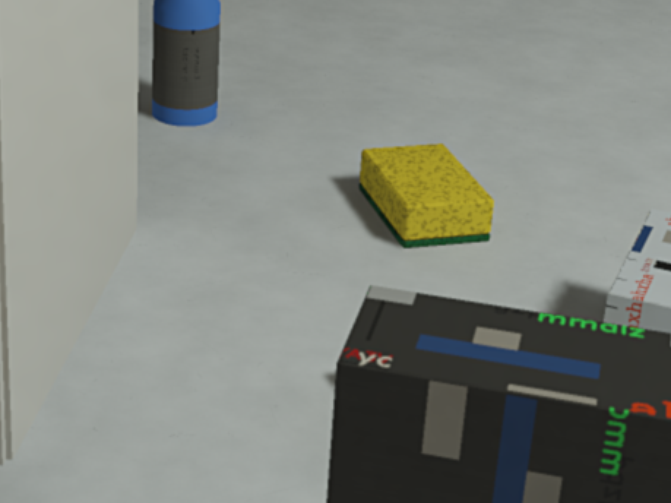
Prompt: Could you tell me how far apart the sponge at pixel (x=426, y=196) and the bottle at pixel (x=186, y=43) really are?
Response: About 0.9 feet, straight-line.

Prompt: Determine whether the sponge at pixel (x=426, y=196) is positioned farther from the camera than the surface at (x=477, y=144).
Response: No.

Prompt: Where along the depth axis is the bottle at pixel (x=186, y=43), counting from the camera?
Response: About 4.1 feet from the camera.

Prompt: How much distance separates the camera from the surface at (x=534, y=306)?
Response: The camera is 3.5 feet from the surface at (x=534, y=306).

